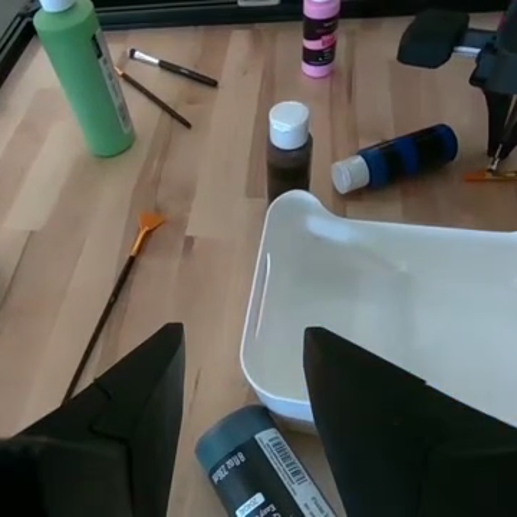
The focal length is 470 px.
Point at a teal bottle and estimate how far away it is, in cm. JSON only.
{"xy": [78, 78], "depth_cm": 39.0}
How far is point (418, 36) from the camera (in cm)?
35.2
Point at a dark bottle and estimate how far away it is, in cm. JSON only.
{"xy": [289, 157], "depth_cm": 32.9}
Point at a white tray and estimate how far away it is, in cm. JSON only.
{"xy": [467, 303], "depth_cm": 31.7}
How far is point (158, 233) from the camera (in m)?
0.400
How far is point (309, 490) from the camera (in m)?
0.236
